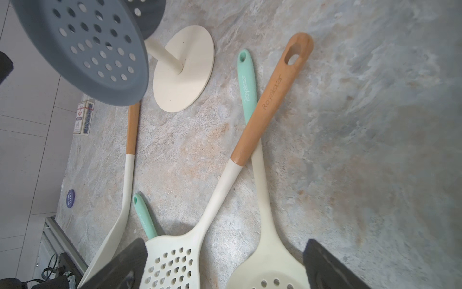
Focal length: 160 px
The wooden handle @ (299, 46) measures 2 centimeters across.
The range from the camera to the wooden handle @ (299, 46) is 14 centimeters.
